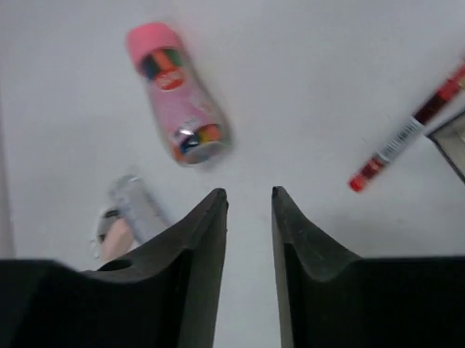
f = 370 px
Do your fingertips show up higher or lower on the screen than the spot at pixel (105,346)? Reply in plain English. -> The fingertips are higher in the image.
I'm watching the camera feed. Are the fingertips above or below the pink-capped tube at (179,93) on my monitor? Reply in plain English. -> The fingertips appear below the pink-capped tube at (179,93) in the picture.
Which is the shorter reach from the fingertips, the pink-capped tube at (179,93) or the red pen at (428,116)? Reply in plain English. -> Out of the pink-capped tube at (179,93) and the red pen at (428,116), the TCP is closer to the red pen.
